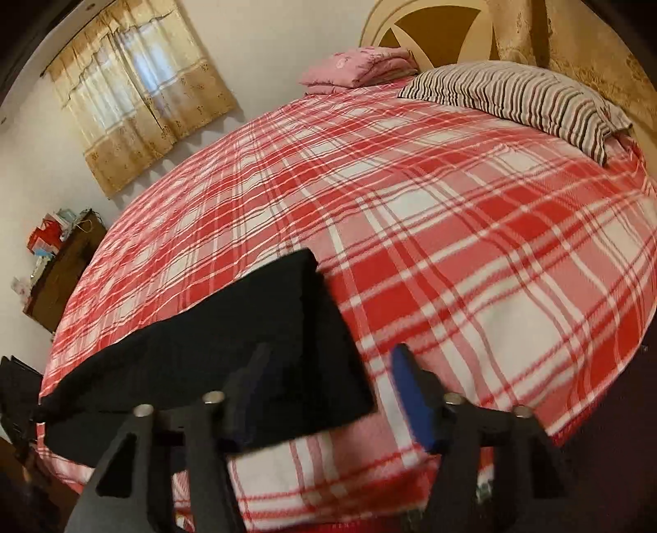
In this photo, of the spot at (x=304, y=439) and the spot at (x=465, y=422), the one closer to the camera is the spot at (x=465, y=422).
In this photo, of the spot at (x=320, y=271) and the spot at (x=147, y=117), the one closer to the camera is the spot at (x=320, y=271).
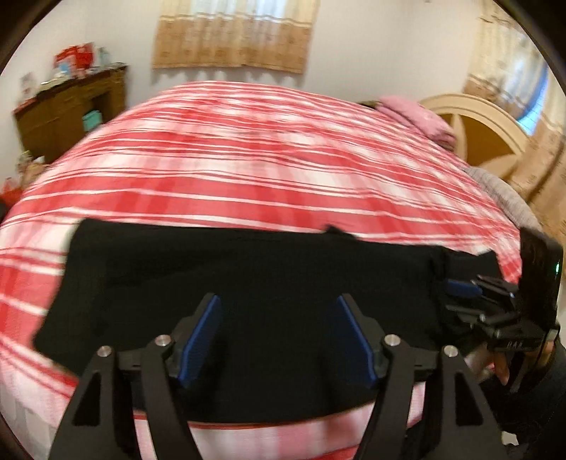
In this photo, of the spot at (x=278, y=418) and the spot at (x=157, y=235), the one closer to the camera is the spot at (x=278, y=418).
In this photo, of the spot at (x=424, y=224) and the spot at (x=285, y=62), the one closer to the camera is the spot at (x=424, y=224).
